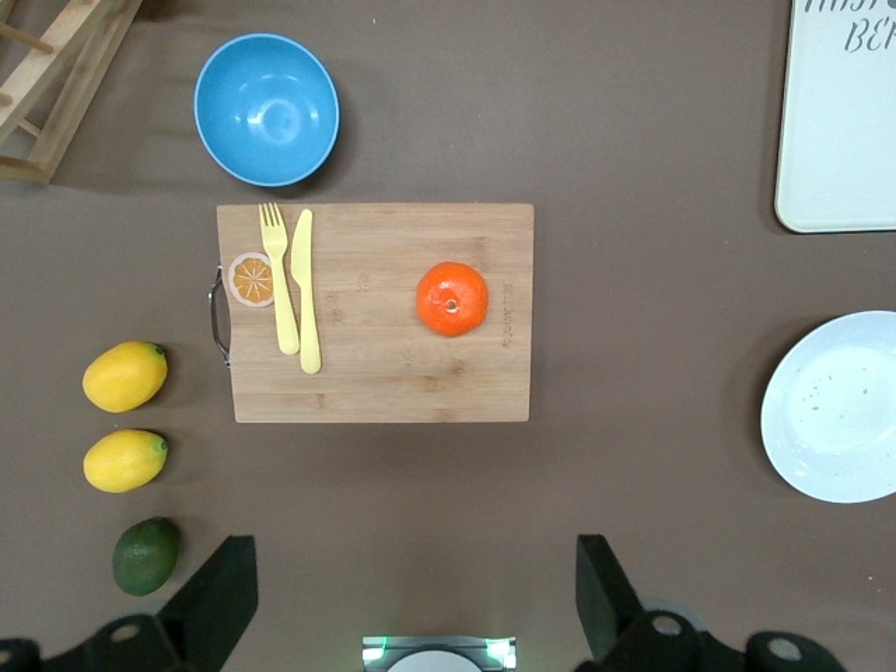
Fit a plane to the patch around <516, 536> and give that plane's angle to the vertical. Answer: 90 deg
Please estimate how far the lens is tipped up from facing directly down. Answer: 11 deg
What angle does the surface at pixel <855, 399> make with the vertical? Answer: 89 deg
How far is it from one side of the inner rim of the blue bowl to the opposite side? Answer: 11.9 cm
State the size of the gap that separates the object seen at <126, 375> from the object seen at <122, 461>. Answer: 2.8 cm
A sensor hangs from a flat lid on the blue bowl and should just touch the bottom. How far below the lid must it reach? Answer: 4.2 cm
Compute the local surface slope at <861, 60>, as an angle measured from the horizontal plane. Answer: 1 deg
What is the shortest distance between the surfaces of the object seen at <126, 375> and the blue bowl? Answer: 20.0 cm
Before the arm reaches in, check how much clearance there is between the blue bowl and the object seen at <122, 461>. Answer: 29.2 cm
